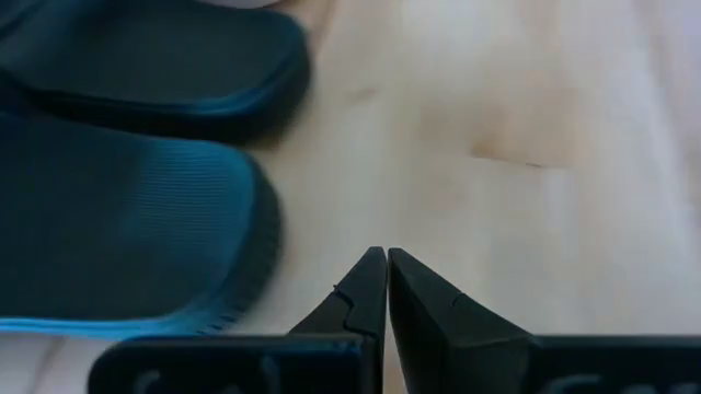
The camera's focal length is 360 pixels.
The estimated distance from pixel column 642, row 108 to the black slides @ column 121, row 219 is 24.0 cm.
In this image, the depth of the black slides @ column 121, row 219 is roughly 12.7 cm.
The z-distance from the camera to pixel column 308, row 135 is 17.9 cm.
